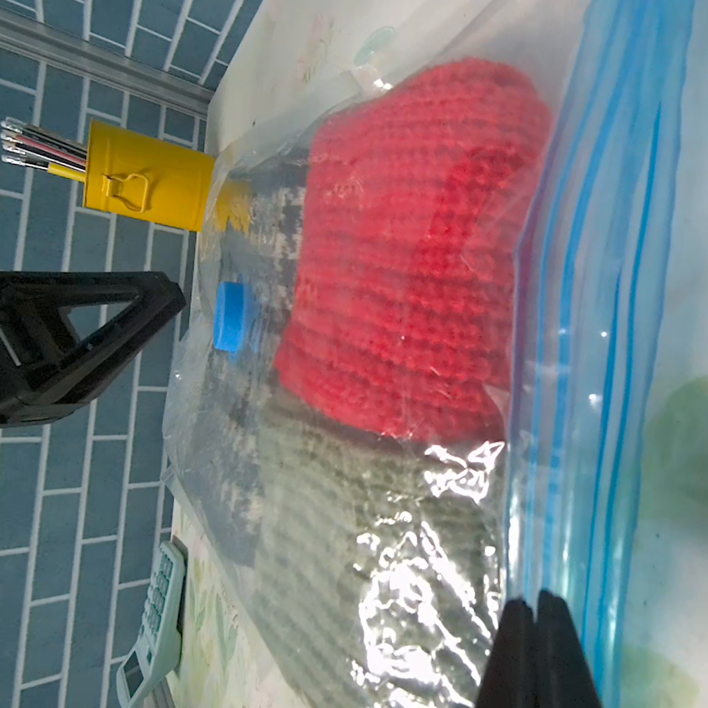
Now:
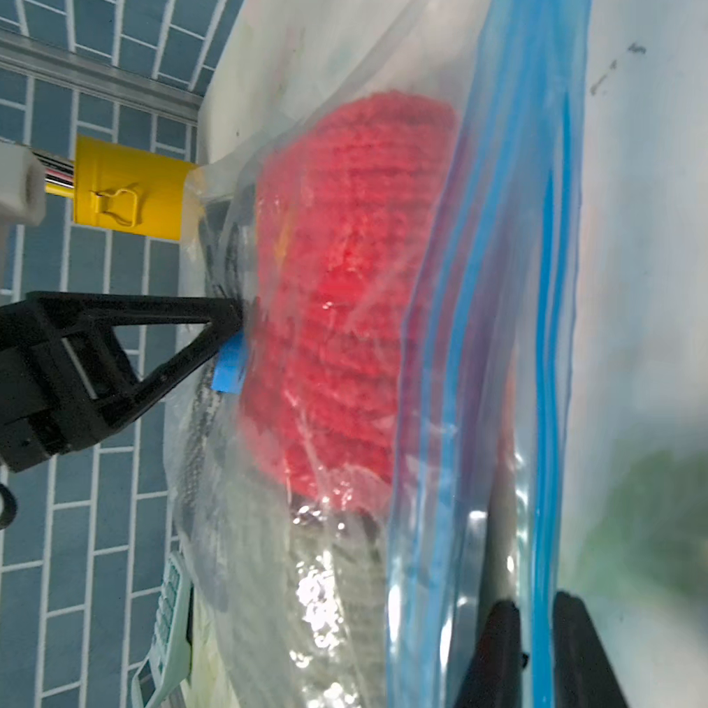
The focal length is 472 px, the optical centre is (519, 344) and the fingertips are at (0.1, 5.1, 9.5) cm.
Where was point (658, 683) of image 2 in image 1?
[694, 589]
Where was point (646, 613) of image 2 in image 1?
[681, 528]
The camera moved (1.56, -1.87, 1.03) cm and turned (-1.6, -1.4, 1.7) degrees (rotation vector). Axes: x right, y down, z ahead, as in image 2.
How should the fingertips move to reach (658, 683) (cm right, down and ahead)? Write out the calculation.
Match in image 1: (694, 589)
Lens distortion: small
With the camera's turn undone = (694, 589) rotated by (1.6, 1.4, -1.7) degrees = (712, 569)
Parallax in y = 569 - 683 = -114 px
Pixels from centre = 569 - 344 = 225 px
Depth = (focal length · move down - pixels from centre · move ahead) / parallax = (472 · (-1.87) - 225 · 1.03) / (-114) = (-882.64 - 231.75) / (-114) = -1114.39 / (-114) = 9.8 cm
Right of the camera ≈ 2.9 cm
Down from the camera ≈ 6.6 cm
Offset = (right, down, depth) - fingertips = (2.9, 6.6, 9.8) - (0.1, 5.1, 9.5) = (2.8, 1.5, 0.3) cm
Would closing now pinch that exact spot? maybe
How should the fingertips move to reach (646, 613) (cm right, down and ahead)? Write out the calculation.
Match in image 1: (681, 528)
Lens distortion: small
With the camera's turn undone = (681, 528) rotated by (1.6, 1.4, -1.7) degrees = (697, 509)
Parallax in y = 509 - 613 = -104 px
Pixels from centre = 509 - 344 = 165 px
Depth = (focal length · move down - pixels from centre · move ahead) / parallax = (472 · (-1.87) - 165 · 1.03) / (-104) = (-882.64 - 169.95) / (-104) = -1052.59 / (-104) = 10.1 cm
Right of the camera ≈ 2.7 cm
Down from the camera ≈ 5.4 cm
Offset = (right, down, depth) - fingertips = (2.7, 5.4, 10.1) - (0.1, 5.1, 9.5) = (2.6, 0.3, 0.6) cm
Would closing now pinch that exact spot? maybe
